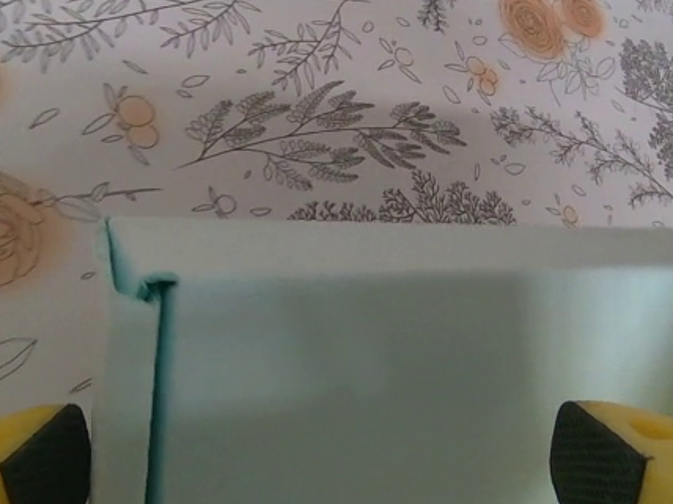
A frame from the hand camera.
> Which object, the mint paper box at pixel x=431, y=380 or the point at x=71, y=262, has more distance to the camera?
Looks like the point at x=71, y=262.
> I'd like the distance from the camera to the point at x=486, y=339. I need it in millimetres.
100 mm from the camera.
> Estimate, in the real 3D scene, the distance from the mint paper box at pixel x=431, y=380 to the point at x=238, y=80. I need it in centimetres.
roughly 12.7 cm
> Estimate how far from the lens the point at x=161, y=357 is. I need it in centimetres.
Estimated at 7.6 cm.
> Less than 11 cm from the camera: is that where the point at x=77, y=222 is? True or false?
False.
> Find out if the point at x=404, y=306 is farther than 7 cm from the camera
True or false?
True.
